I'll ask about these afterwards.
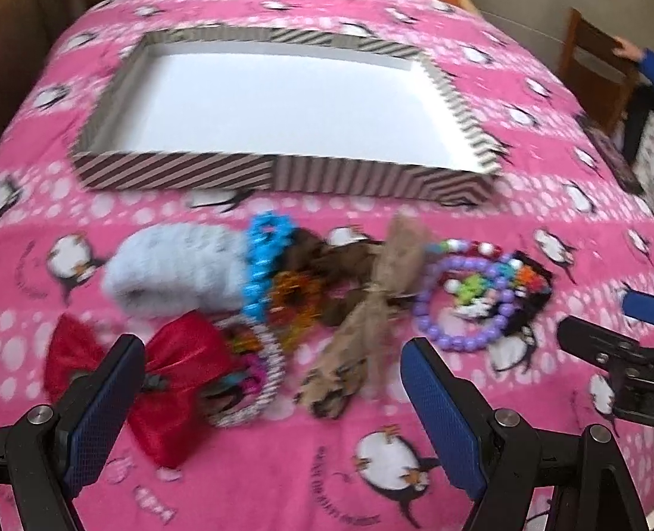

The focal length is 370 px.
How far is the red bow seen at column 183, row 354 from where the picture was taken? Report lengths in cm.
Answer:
16.6 cm
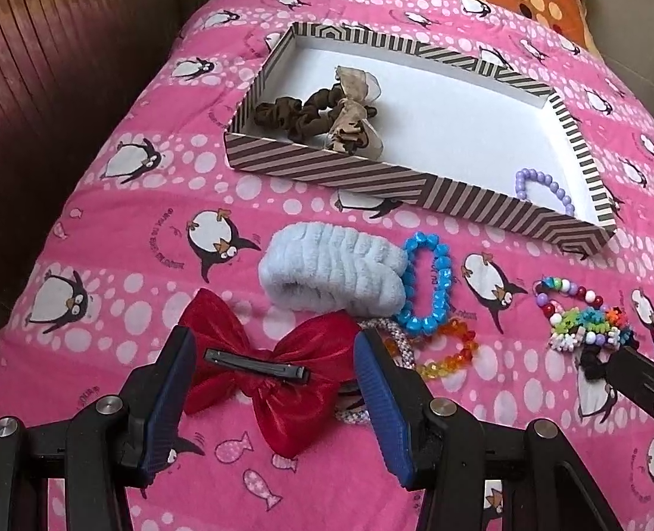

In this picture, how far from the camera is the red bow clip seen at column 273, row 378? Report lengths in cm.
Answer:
17.5 cm
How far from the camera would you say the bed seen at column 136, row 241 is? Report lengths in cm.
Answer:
22.7 cm
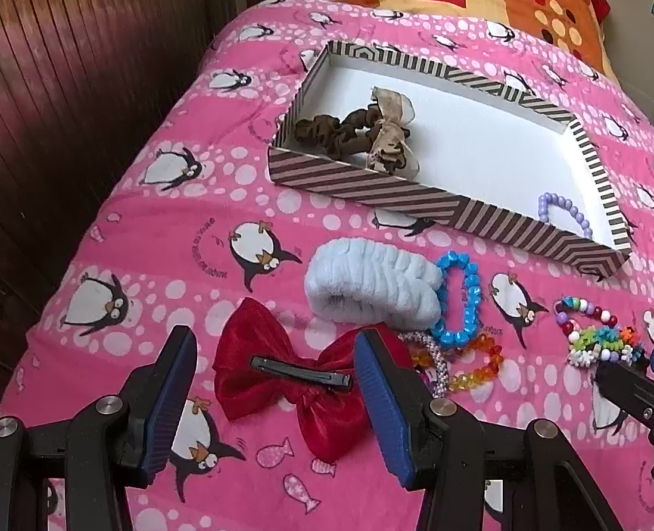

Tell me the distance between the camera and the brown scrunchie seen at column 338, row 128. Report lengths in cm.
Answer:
30.3 cm
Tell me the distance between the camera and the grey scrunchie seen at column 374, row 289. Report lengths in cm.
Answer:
19.9 cm
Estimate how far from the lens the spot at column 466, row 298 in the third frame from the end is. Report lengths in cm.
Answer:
22.8 cm
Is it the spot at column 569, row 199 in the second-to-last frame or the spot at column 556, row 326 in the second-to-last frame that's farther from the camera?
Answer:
The spot at column 569, row 199 in the second-to-last frame
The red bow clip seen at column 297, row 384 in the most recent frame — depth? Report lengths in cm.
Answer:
18.6 cm
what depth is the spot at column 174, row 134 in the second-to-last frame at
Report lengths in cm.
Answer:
28.0 cm
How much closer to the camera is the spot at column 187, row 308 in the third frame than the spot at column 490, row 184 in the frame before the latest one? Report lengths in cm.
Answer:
7.5 cm
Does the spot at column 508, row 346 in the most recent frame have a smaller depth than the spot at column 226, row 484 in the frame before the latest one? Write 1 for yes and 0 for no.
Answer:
0
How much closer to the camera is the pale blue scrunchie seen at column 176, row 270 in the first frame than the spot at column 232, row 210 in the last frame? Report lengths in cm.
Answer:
9.2 cm
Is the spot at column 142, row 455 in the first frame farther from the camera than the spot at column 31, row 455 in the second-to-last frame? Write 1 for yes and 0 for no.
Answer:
1
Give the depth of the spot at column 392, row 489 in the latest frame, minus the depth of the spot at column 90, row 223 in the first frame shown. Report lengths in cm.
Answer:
-4.3 cm
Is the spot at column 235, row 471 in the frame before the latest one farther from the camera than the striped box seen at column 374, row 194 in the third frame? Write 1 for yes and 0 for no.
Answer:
0
